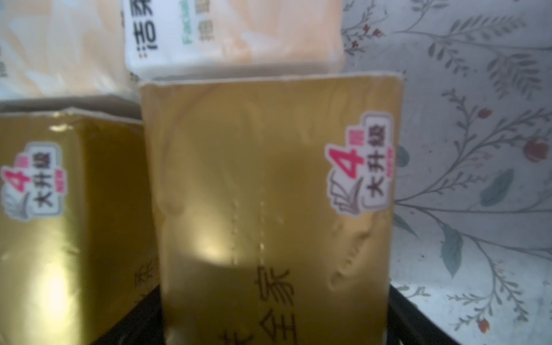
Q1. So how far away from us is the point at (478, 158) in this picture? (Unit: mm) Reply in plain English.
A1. The point at (478, 158) has a depth from the camera of 112 mm.

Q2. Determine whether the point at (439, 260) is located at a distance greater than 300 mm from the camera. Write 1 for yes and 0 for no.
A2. 0

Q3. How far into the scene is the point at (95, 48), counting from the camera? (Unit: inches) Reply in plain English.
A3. The camera is separated from the point at (95, 48) by 3.1 in.

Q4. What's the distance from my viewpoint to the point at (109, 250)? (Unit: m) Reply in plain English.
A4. The camera is separated from the point at (109, 250) by 0.082 m.

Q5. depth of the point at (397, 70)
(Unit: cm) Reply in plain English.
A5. The point at (397, 70) lies at roughly 11.4 cm from the camera.

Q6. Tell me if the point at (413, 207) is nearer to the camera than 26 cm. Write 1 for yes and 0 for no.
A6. 1

